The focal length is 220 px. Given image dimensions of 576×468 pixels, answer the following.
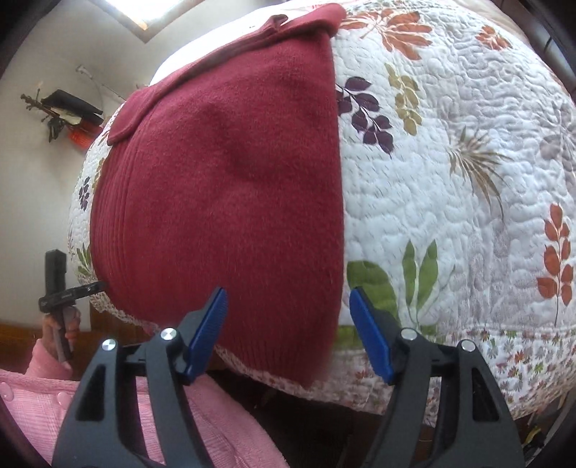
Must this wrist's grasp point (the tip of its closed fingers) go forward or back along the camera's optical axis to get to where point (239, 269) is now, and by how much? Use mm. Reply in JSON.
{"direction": "forward", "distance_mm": 31}

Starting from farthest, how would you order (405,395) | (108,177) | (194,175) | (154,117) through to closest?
(108,177) > (154,117) > (194,175) > (405,395)

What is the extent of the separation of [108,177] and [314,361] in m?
0.463

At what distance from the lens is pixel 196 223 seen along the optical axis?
17.5 centimetres

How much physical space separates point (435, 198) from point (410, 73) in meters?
0.174

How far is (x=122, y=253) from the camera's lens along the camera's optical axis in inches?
8.53

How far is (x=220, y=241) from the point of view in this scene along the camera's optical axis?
6.58 inches

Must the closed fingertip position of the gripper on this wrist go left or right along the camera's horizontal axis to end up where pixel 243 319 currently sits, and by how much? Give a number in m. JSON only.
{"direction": "left", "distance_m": 0.037}

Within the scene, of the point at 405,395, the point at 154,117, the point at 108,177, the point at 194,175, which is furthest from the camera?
the point at 108,177

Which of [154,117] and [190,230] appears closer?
[190,230]

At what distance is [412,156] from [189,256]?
0.744 feet

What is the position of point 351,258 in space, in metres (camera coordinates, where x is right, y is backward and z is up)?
(0.044, -0.153, -0.016)

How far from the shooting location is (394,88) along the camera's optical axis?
0.604ft

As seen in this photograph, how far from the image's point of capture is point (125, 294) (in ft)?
0.777

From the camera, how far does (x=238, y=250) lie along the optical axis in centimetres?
16.2

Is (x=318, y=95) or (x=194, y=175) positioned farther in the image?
(x=194, y=175)

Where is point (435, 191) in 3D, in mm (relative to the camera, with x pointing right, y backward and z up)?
(138, -174, 42)

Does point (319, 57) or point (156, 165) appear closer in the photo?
point (319, 57)

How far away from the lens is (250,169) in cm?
16.9

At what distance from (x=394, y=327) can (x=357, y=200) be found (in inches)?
4.02

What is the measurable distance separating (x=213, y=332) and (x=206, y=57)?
322 millimetres

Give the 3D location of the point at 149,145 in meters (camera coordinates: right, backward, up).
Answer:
(-0.171, -0.213, 0.111)

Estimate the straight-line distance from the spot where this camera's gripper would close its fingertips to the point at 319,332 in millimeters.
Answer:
40

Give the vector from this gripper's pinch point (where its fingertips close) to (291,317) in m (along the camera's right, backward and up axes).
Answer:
(0.000, -0.020, -0.021)

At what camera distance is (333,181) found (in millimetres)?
150

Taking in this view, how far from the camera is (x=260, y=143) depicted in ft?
0.552

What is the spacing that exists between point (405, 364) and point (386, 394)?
0.517 ft
